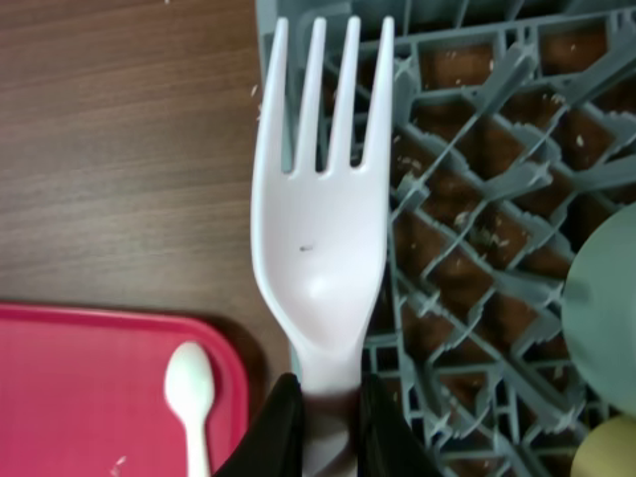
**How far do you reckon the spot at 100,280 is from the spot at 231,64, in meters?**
Roughly 0.179 m.

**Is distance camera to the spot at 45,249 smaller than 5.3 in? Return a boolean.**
False

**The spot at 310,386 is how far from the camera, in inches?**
Roughly 3.5 in.

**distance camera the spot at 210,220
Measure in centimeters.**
Roughly 29.9 cm.

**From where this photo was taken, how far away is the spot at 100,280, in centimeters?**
Roughly 31.0 cm.

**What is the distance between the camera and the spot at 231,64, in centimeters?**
Roughly 29.9 cm.

